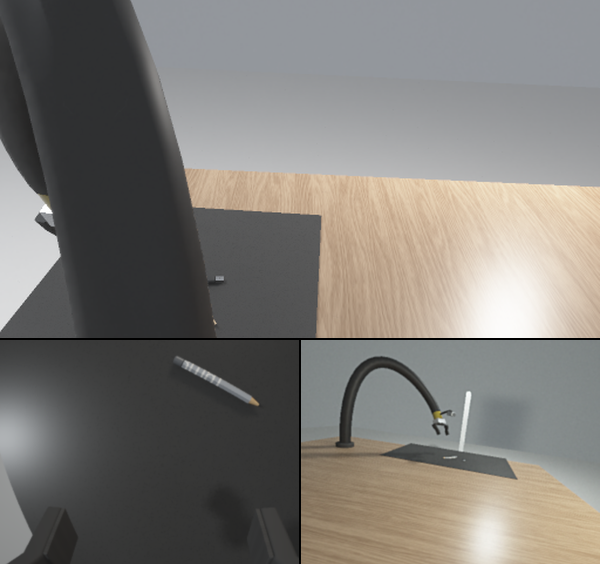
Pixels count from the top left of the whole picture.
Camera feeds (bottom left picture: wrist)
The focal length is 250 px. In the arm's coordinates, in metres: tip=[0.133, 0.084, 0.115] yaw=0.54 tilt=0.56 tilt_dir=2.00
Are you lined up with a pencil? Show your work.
Pencil: pixel (214, 380)
Spot straight below the gripper: (160, 486)
Offset right in the picture ≈ 0.048 m
Offset up in the picture ≈ 0.096 m
Picture right, in the arm's axes = (cos(yaw), sin(yaw)) = (cos(0.54), sin(0.54)) = (0.858, 0.514)
Picture up, in the arm's axes = (-sin(yaw), cos(yaw)) = (-0.514, 0.858)
Move = offset right × picture right + offset up × picture up = 0.048 × (0.858, 0.514) + 0.096 × (-0.514, 0.858) = (-0.008, 0.107) m
Goal = tip + move = (0.133, 0.084) + (-0.008, 0.107) = (0.125, 0.191) m
Distance to move = √((-0.008)² + 0.107²) = 0.107 m
Lined up (within 0.02 m)? 0.107 ≥ 0.02, so no
